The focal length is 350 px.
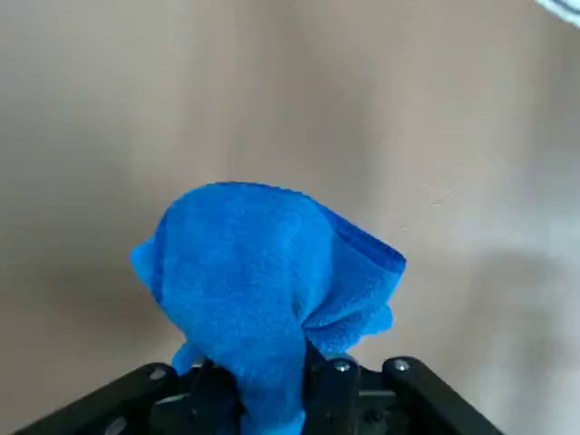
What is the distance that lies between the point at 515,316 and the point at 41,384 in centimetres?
47.6

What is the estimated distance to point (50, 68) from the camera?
184 mm

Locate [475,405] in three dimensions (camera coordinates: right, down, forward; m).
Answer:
(0.209, 0.208, 0.396)

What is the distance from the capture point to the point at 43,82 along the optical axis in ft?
0.601

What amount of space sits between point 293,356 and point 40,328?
16.1 cm

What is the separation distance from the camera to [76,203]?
194 millimetres

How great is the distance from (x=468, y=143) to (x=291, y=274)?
1.064 feet

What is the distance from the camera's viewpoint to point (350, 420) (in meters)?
0.079

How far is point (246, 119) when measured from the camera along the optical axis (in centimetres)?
24.1

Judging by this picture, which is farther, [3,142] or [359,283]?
[3,142]

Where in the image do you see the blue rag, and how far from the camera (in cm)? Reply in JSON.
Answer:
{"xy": [263, 290], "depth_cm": 10.4}

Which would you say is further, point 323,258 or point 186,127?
point 186,127

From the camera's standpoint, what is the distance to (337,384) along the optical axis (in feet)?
0.306

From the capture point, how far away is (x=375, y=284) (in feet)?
0.457

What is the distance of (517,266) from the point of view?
0.422 m

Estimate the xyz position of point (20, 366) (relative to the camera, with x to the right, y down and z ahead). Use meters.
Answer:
(-0.144, 0.076, 0.185)

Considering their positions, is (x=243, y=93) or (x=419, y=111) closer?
(x=243, y=93)

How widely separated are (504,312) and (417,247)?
17.6cm
